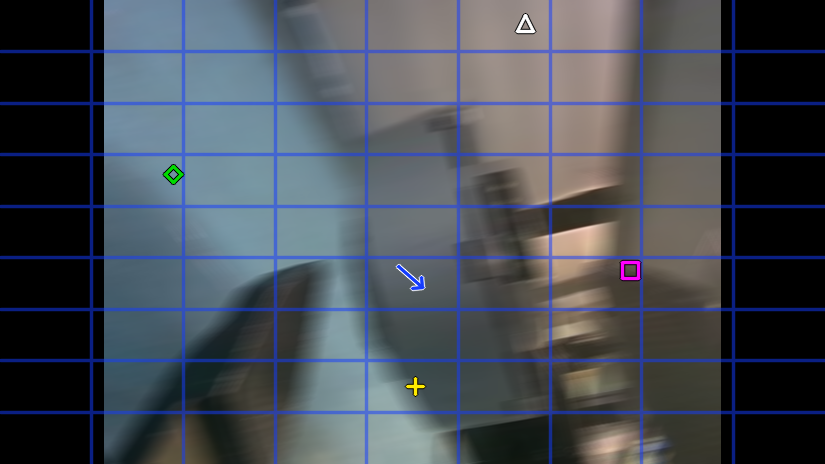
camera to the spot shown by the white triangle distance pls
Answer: 0.597 meters
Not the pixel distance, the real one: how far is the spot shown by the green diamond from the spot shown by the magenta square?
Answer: 0.186 meters
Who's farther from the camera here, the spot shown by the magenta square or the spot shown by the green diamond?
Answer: the spot shown by the green diamond
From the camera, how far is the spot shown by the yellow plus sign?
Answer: 0.098 meters
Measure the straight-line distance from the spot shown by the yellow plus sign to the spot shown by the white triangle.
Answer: 0.633 meters
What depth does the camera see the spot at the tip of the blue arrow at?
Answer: 0.086 meters
